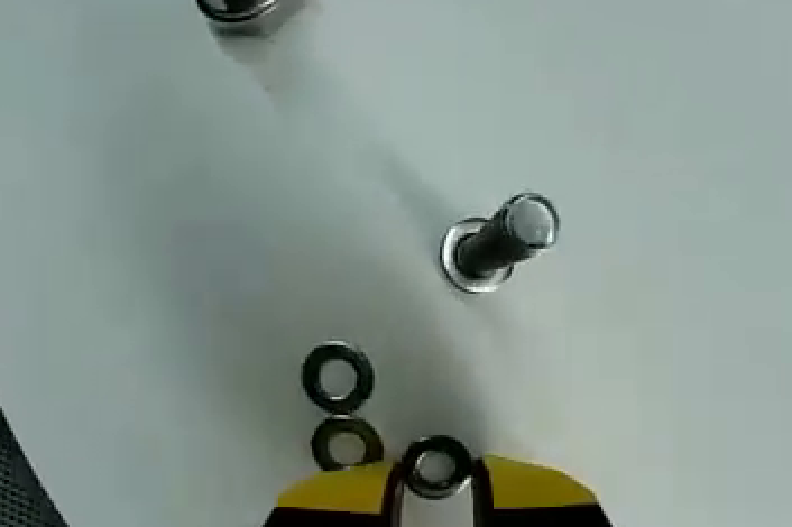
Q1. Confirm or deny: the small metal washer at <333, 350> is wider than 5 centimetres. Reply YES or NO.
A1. NO.

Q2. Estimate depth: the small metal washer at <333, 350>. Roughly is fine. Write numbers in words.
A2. Twelve centimetres.

